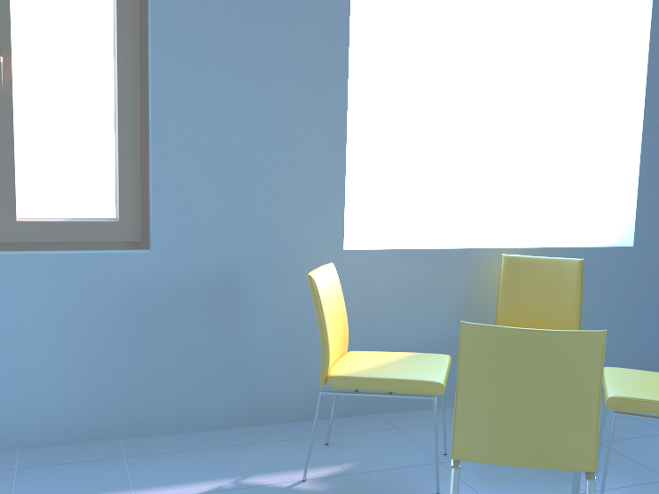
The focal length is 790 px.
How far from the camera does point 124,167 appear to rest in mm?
2956

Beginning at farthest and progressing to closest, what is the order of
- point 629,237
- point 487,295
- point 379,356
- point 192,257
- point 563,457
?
point 629,237 > point 487,295 > point 192,257 > point 379,356 > point 563,457

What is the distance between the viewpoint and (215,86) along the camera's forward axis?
2.98m

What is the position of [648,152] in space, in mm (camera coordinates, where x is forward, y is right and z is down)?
(3658, 1513, -447)

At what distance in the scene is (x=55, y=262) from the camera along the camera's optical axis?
2.86 m

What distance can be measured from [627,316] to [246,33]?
221cm

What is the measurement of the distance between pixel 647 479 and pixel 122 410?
6.34ft

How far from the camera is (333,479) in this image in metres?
2.65

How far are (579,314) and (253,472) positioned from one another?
4.84 feet

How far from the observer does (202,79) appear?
9.71ft

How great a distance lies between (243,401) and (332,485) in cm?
67

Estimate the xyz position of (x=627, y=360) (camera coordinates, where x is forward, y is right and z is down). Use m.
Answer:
(3.76, 1.46, 0.56)

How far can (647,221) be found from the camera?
3702 millimetres

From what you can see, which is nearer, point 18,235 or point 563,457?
point 563,457

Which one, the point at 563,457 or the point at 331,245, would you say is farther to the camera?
the point at 331,245

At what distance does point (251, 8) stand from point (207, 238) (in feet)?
2.87

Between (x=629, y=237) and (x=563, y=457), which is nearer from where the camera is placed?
(x=563, y=457)

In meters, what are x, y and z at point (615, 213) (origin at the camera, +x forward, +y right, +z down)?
(3.81, 1.41, -0.17)

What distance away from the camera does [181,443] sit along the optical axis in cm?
297

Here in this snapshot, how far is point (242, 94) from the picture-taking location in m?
3.01

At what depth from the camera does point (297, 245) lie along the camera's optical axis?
3.15 metres

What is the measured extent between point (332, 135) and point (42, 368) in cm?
139

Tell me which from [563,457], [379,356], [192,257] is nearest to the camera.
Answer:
[563,457]
